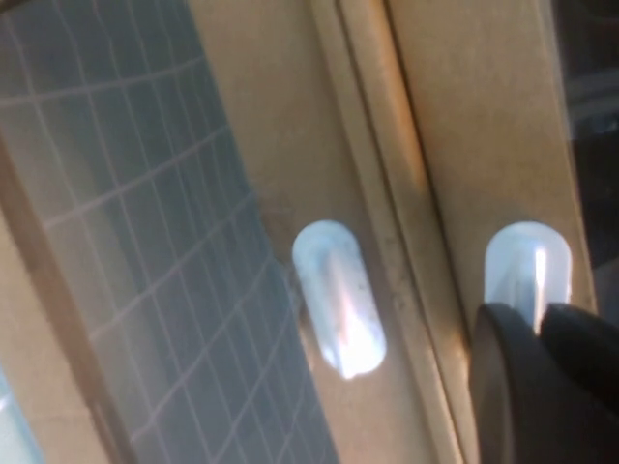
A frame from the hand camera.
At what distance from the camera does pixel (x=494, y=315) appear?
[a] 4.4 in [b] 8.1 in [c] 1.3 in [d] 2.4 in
a
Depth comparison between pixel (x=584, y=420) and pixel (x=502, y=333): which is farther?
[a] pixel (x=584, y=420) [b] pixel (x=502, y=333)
b
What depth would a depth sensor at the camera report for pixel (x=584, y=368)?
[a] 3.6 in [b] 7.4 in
a
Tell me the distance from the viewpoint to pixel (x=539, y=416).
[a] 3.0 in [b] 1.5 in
a
